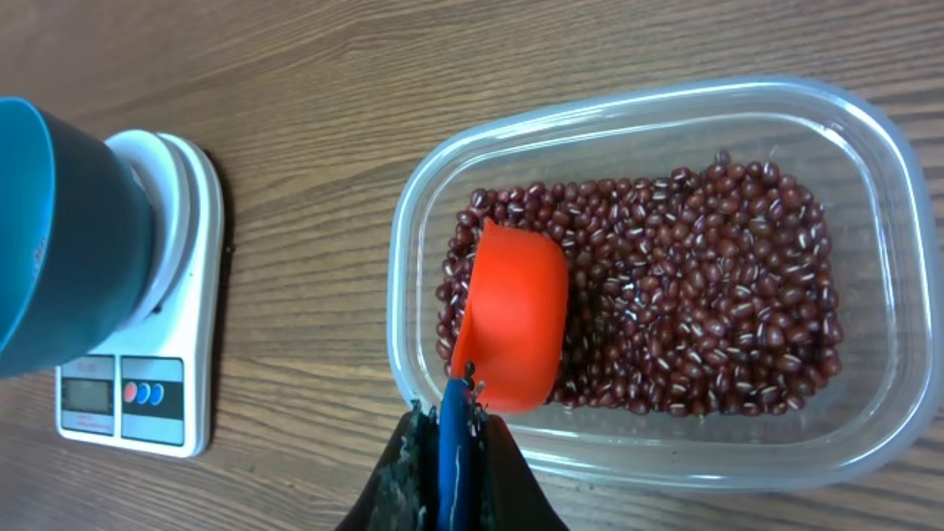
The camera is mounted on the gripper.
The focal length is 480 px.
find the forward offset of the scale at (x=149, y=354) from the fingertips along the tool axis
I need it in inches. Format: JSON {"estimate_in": 7.3}
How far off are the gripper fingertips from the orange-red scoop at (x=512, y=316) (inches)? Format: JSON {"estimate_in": 2.2}
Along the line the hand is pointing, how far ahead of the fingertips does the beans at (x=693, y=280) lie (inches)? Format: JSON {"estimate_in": 3.5}
